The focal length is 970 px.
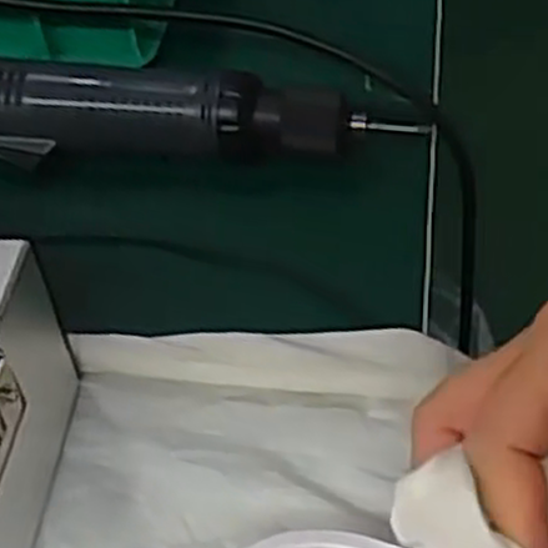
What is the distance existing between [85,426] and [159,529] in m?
0.053

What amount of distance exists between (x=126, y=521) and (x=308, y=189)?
174 mm

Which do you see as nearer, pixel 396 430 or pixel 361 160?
pixel 396 430

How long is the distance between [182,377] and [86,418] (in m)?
0.039

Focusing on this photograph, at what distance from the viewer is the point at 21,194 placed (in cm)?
45.2

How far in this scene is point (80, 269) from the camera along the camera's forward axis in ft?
1.391

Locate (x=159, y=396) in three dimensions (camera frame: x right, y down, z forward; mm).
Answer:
(-43, 46, 362)

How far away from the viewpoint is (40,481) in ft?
1.120

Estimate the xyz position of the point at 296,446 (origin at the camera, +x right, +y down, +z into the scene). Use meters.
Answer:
(0.008, 0.062, 0.345)

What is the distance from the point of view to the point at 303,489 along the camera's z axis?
0.326 m

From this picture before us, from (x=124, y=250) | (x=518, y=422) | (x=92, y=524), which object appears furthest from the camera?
(x=124, y=250)

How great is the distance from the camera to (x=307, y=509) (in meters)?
0.321

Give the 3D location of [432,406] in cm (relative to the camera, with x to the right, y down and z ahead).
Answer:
(4.7, 3.9, 28.1)

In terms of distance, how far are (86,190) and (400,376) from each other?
177 mm

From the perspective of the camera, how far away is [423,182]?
1.421 ft

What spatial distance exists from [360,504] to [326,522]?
0.67 inches

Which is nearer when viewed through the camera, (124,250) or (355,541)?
(355,541)

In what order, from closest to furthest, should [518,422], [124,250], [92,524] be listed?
[518,422] < [92,524] < [124,250]

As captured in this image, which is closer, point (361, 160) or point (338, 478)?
point (338, 478)

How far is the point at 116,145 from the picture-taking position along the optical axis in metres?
0.442

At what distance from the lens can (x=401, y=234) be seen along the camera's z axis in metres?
0.435

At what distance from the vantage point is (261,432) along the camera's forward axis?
35.1 centimetres

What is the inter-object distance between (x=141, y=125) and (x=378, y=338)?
0.152m
